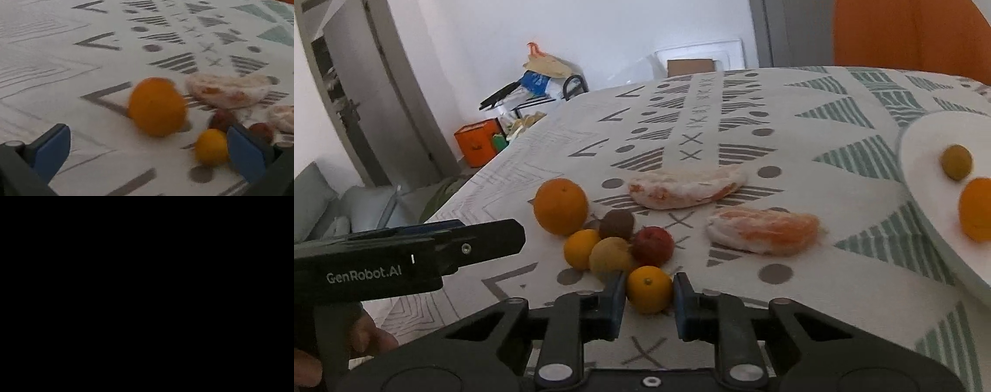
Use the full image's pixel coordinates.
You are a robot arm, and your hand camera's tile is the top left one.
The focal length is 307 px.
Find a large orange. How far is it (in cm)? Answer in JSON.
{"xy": [158, 106], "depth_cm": 19.8}
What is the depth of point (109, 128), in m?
0.21
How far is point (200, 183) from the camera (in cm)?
18.4
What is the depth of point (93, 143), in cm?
19.2
